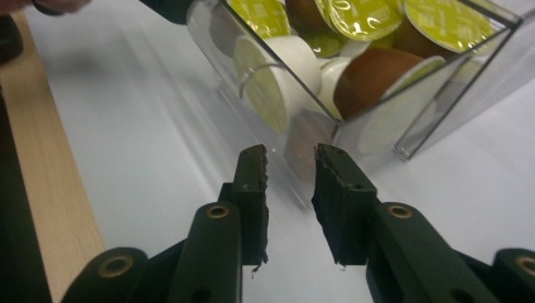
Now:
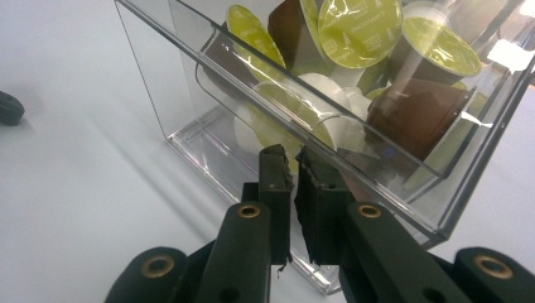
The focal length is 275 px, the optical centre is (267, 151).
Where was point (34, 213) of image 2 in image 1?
[199, 80]
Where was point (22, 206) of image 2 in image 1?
[191, 75]
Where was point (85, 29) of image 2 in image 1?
out of view
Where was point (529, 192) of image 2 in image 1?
out of view
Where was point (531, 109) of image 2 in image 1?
out of view
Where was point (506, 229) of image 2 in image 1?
out of view
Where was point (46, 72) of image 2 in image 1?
out of view
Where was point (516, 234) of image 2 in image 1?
out of view
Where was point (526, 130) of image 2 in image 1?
out of view
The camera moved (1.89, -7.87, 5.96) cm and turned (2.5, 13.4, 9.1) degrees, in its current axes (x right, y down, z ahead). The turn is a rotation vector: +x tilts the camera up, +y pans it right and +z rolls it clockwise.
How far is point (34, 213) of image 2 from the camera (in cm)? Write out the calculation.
Match in image 1: (199, 80)
Lens distortion: small
With the camera's turn undone = (199, 80) rotated by (-2.5, -13.4, -9.1) degrees = (116, 104)
Parallax in y = 104 − 213 = -109 px
Pixels from centre = 104 − 151 = -47 px
Depth = (focal length × move down − pixels from centre × move ahead) / parallax = (275 × (-7.87) − (-47) × 5.96) / (-109) = (-2164.25 − (-280.12)) / (-109) = -1884.13 / (-109) = 17.3 cm
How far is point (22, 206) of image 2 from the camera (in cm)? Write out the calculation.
Match in image 1: (191, 75)
Lens distortion: small
With the camera's turn undone = (191, 75) rotated by (-2.5, -13.4, -9.1) degrees = (105, 100)
Parallax in y = 100 − 206 = -106 px
Pixels from centre = 100 − 151 = -51 px
Depth = (focal length × move down − pixels from centre × move ahead) / parallax = (275 × (-7.87) − (-51) × 5.96) / (-106) = (-2164.25 − (-303.96)) / (-106) = -1860.29 / (-106) = 17.5 cm
